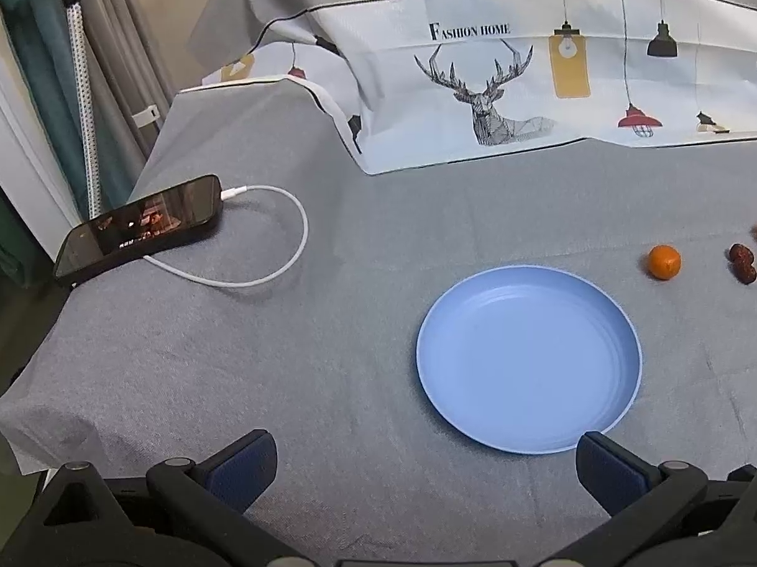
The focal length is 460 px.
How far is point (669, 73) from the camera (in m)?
0.609
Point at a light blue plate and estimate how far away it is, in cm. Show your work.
Pixel: (527, 358)
Edges: (416, 359), (642, 359)
Apparent span = 642 - 416 = 226 px
Real span ≈ 19.6 cm
Depth = focal length · real span / apparent span = 460 · 19.6 / 226 = 39.9 cm
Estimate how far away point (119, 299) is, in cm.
28.5
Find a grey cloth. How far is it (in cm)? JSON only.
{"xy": [151, 367], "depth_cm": 26.0}
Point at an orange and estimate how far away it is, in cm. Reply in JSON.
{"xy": [662, 260], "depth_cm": 43.8}
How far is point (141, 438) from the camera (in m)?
0.234
